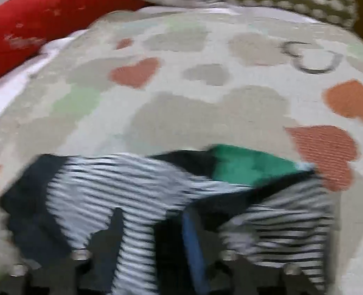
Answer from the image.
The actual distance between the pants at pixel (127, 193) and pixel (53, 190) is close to 7.3 cm.
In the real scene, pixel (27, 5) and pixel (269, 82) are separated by 73.0 cm, point to point.
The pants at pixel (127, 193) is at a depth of 17.1 cm.
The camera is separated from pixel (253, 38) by 35.9 cm.
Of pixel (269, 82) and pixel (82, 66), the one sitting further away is pixel (82, 66).
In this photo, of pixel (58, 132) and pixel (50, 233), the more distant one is pixel (58, 132).
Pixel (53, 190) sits 17.0 cm from the camera.
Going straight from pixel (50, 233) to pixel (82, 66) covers 35.7 cm.
